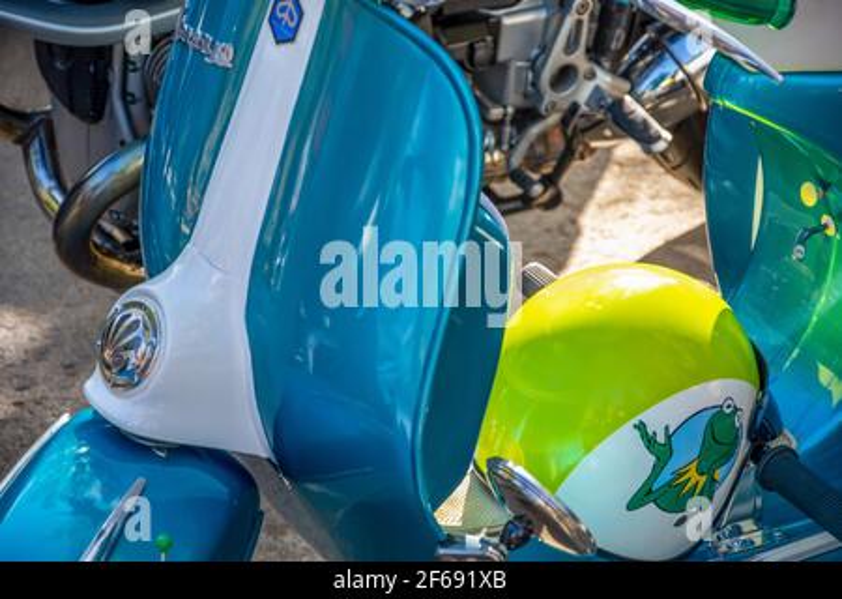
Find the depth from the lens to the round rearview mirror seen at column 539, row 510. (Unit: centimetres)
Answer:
147.5 cm
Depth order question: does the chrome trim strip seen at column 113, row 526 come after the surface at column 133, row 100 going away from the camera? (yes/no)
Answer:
no
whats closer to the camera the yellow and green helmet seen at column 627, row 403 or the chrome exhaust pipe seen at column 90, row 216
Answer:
the yellow and green helmet
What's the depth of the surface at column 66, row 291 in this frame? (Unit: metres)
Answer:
2.788 m
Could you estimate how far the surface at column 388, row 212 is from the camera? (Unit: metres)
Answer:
1.442 m
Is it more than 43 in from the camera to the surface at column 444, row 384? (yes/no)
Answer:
yes
